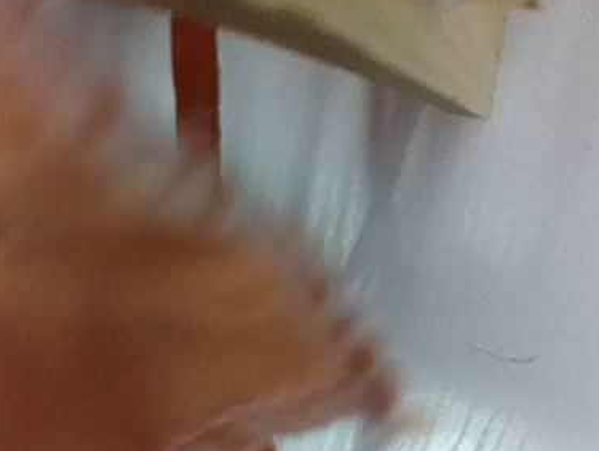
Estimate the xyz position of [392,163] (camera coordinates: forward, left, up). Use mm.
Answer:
(117, -20, 13)

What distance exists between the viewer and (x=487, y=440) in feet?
0.373

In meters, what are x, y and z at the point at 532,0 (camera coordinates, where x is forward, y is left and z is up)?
(0.098, -0.047, 0.046)

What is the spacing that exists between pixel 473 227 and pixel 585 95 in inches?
1.42

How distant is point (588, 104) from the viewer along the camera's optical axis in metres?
0.097

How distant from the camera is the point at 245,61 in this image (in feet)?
0.425

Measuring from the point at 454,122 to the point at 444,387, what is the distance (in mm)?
58

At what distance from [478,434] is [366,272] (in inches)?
1.79

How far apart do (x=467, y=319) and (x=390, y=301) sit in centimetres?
1.8

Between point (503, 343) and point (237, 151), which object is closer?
point (503, 343)

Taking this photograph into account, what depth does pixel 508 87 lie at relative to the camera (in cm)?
10.4

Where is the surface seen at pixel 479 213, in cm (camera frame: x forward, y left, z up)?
(11.0, -3.7, 0.3)

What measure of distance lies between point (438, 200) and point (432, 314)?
0.025 m

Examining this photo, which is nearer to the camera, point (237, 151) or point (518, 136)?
point (518, 136)

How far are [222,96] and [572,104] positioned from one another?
3.20 inches

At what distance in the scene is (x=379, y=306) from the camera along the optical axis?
12.2cm

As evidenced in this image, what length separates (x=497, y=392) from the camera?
0.367 ft

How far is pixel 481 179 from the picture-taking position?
0.109 meters

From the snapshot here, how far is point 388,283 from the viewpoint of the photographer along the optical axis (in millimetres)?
121

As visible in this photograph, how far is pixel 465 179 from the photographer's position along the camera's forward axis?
0.110 m
